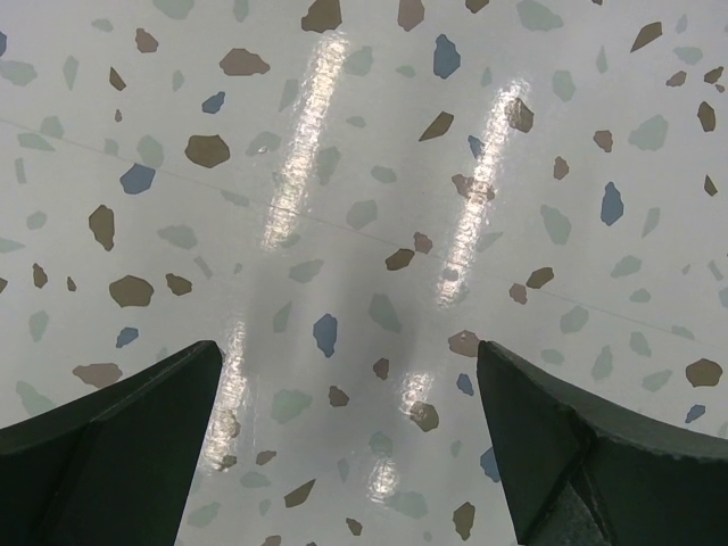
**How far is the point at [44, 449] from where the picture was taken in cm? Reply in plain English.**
The point at [44, 449] is at a depth of 6.8 cm.

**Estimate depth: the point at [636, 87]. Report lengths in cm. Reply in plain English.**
The camera is separated from the point at [636, 87] by 20.3 cm.

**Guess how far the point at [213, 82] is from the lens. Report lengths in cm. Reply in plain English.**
The picture puts the point at [213, 82] at a depth of 19.1 cm.

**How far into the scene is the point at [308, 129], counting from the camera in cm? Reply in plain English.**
Along the camera's viewing axis, the point at [308, 129] is 19.5 cm out.

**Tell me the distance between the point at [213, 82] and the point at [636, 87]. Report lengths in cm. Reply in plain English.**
The point at [213, 82] and the point at [636, 87] sit about 19.2 cm from each other.

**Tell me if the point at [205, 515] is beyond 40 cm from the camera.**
No.

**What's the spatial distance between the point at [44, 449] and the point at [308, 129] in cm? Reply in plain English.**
The distance of the point at [44, 449] from the point at [308, 129] is about 15.9 cm.

